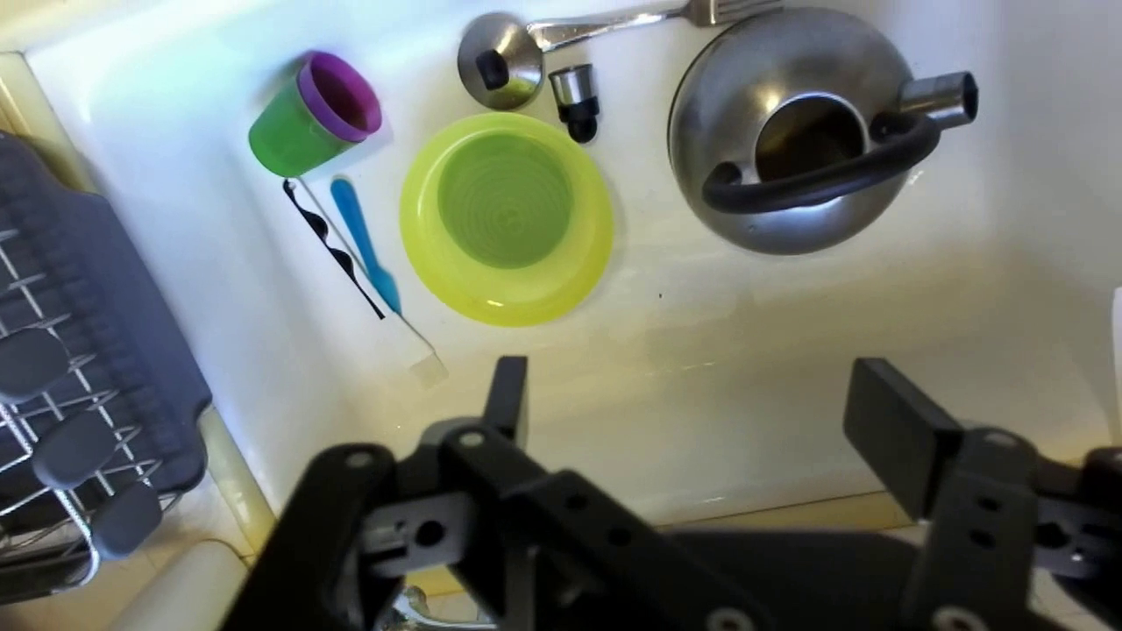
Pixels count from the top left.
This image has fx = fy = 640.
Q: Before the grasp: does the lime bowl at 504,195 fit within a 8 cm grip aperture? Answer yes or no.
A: no
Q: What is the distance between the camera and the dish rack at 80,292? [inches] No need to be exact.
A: 19
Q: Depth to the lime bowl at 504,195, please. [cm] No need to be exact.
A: 56
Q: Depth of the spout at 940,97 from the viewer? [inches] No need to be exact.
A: 17
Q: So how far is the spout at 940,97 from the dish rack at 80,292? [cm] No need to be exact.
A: 62
